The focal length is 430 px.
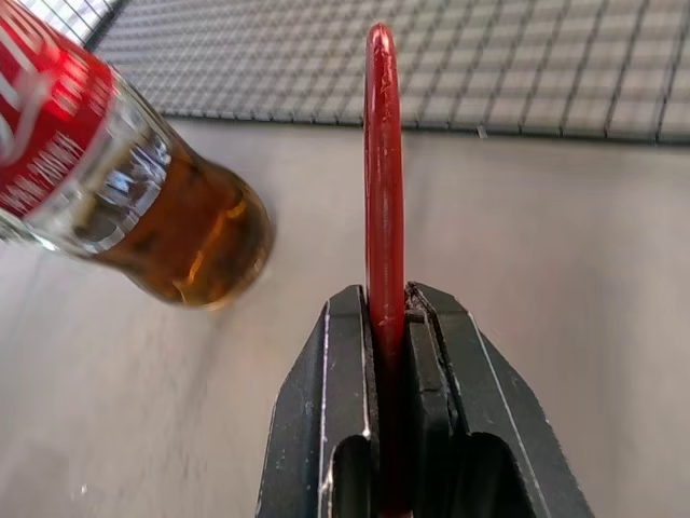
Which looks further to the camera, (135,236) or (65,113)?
(135,236)

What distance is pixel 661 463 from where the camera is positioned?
3.63 inches

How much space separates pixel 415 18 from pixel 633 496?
19.2cm

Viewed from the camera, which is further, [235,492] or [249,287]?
[249,287]

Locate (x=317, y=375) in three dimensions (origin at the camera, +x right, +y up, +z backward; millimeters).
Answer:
(-4, -18, -65)

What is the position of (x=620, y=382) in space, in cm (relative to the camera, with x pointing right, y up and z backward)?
(6.7, -3.0, -10.2)

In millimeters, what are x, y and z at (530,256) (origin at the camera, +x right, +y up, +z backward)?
(55, 0, -124)

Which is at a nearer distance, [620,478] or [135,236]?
[620,478]

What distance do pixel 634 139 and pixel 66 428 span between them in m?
0.237

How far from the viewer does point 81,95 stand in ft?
0.337

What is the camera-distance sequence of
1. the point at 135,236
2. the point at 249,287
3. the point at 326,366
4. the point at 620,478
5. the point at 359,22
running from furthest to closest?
the point at 359,22
the point at 249,287
the point at 135,236
the point at 620,478
the point at 326,366

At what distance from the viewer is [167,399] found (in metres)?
0.161

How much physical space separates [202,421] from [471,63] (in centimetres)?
17.0

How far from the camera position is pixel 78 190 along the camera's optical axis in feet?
0.362

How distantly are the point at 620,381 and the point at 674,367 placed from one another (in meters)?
0.012

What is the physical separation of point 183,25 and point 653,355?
31.4 cm

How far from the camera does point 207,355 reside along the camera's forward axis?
163mm

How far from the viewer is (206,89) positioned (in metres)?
0.239

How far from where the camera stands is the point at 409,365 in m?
0.069

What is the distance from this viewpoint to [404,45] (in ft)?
0.615

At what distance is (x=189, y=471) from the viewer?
0.472ft

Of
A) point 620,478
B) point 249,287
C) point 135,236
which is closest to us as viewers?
point 620,478
